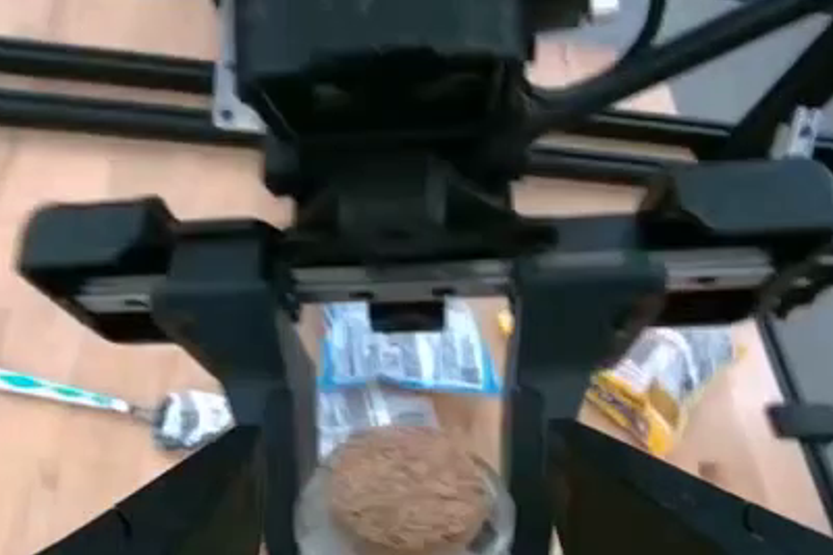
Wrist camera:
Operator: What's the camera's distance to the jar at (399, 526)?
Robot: 109 mm
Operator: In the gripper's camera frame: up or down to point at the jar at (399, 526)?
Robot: down
